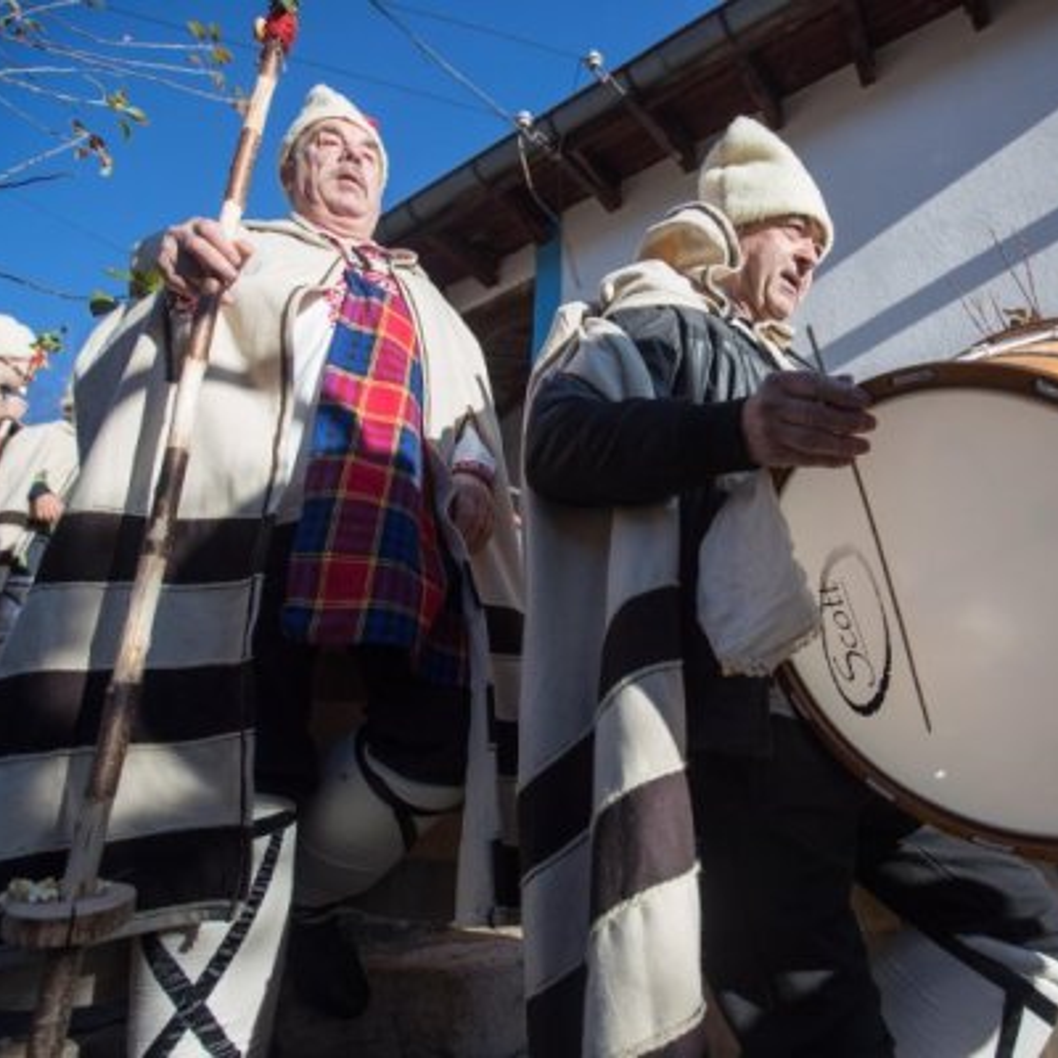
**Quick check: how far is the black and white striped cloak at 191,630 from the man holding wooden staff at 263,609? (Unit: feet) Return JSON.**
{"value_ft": 0.4}

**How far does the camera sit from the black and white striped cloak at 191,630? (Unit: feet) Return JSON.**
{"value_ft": 4.5}

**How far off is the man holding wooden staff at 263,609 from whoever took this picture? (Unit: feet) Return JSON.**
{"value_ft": 4.8}

